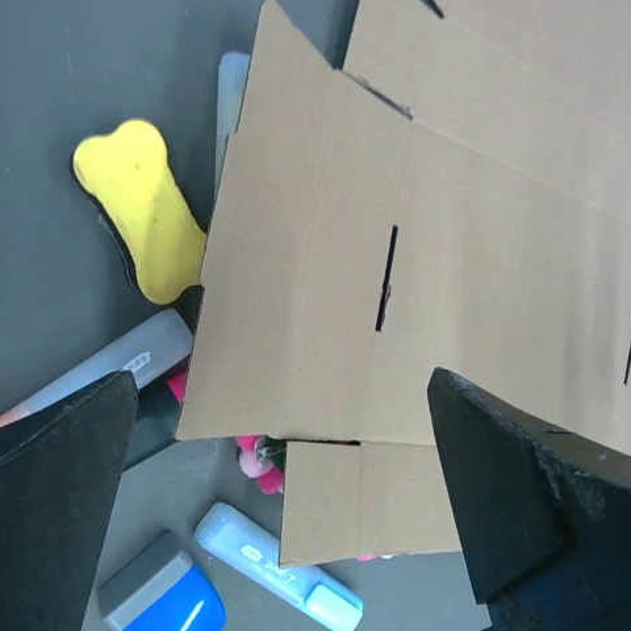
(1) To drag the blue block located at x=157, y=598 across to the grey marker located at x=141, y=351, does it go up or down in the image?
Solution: up
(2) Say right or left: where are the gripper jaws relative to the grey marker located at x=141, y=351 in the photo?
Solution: right
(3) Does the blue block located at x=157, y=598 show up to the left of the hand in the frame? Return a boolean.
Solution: true
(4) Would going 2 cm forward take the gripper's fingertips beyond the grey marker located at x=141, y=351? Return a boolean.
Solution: false
